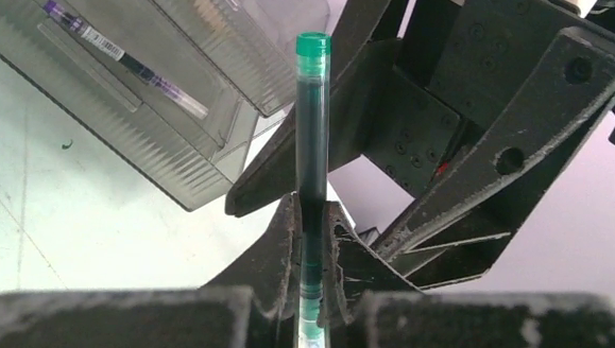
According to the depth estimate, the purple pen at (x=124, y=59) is 34.8 cm from the camera.
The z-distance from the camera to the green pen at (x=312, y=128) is 13.0 cm.
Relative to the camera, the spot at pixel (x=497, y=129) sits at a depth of 14.4 cm.
